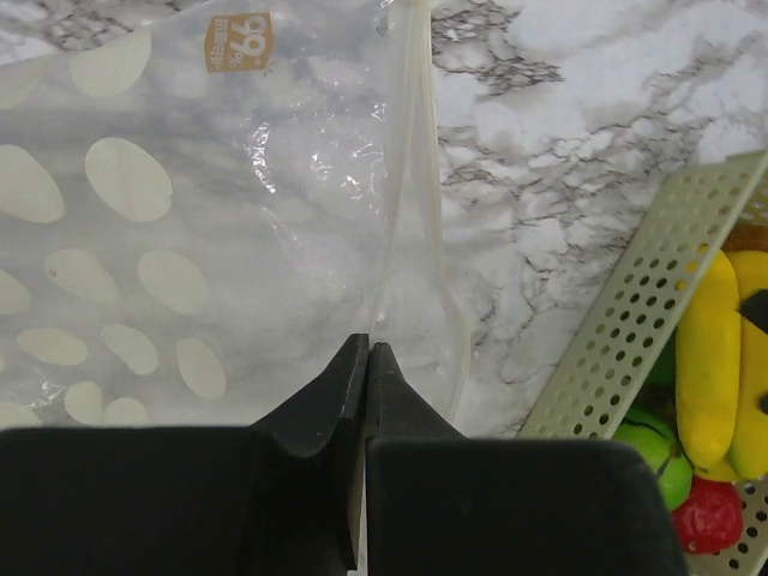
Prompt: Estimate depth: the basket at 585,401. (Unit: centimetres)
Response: 33.0

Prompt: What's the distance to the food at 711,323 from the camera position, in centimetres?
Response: 29.5

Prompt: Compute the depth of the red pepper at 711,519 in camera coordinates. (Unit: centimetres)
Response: 36.2

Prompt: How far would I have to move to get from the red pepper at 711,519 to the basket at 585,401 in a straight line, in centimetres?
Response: 15.4

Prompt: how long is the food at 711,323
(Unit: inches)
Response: 5.4

